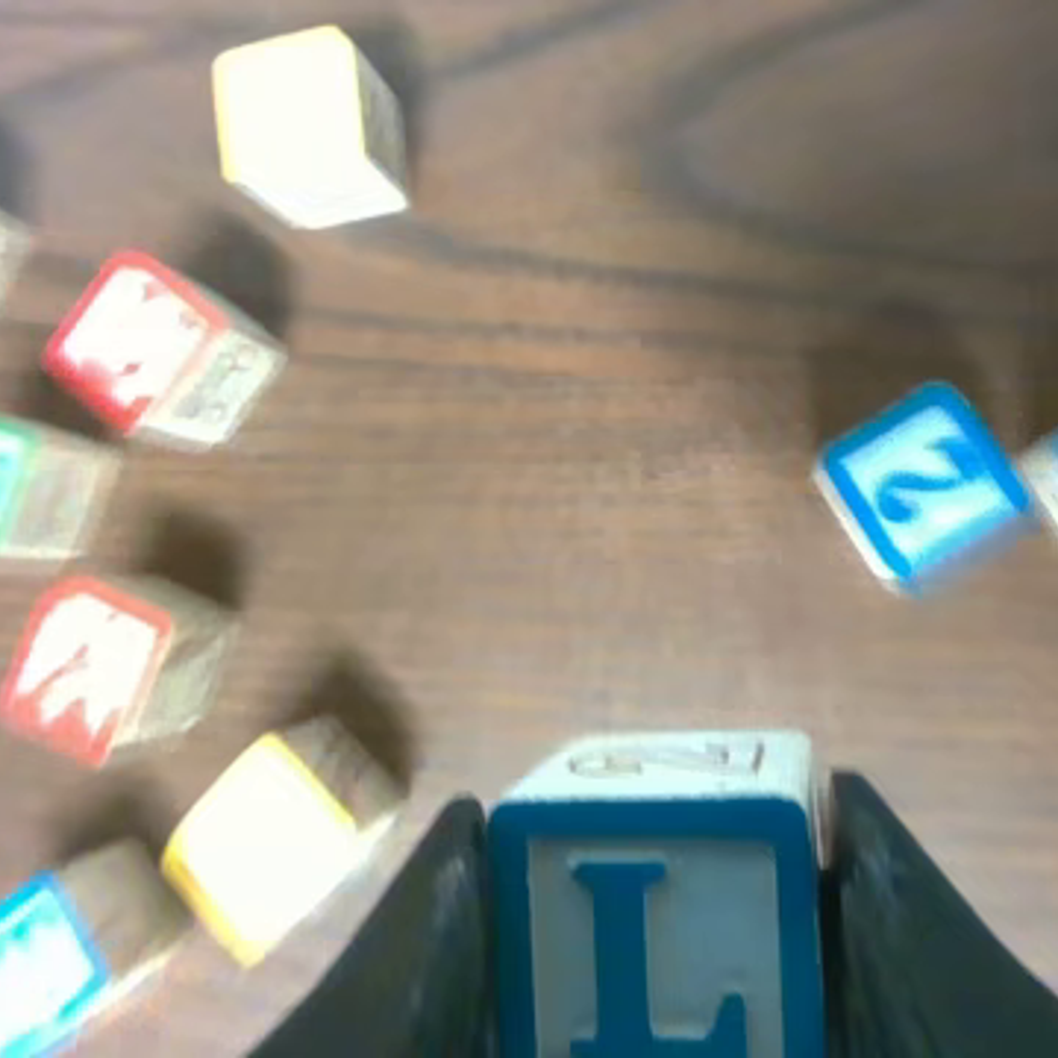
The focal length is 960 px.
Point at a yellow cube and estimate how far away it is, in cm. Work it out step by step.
Position in the image: (310, 127)
Endpoints: (221, 147), (396, 112)
Span in pixels = sqrt((396 - 221)^2 + (147 - 112)^2) = 178 px
Real span: about 4.1 cm
Depth = focal length * real span / span in pixels = 960 * 4.1 / 178 = 22.1 cm
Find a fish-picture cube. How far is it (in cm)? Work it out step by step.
Position in the image: (650, 839)
Endpoints: (493, 901), (816, 892)
Span in pixels = sqrt((816 - 493)^2 + (901 - 892)^2) = 323 px
Real span: about 2.6 cm
Depth = focal length * real span / span in pixels = 960 * 2.6 / 323 = 7.7 cm
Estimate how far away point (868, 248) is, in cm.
22.1
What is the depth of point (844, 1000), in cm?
8.2
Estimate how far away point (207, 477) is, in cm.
24.2
